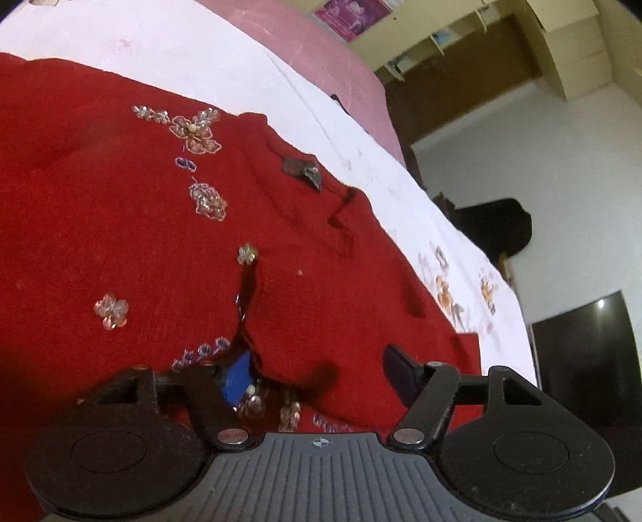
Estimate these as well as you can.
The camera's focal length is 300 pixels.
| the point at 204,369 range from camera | 0.1 m |
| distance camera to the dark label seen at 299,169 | 0.2 m |
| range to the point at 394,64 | 2.2 m |
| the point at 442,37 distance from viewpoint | 1.9 m |
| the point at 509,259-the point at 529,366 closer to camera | The point at 529,366 |
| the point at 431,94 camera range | 2.6 m |
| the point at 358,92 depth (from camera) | 1.2 m |
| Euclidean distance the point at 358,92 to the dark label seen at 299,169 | 1.3 m |
